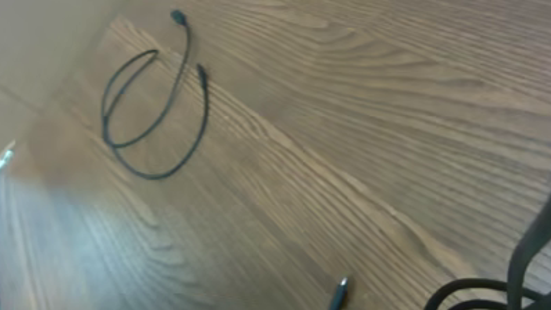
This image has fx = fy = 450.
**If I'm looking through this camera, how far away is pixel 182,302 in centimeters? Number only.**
41.8

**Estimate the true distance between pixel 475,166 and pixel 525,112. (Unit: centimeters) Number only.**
5.1

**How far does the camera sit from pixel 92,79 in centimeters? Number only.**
75.0

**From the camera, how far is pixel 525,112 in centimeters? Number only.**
32.8

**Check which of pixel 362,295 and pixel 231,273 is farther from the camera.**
pixel 231,273

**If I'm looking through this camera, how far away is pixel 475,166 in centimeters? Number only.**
32.9

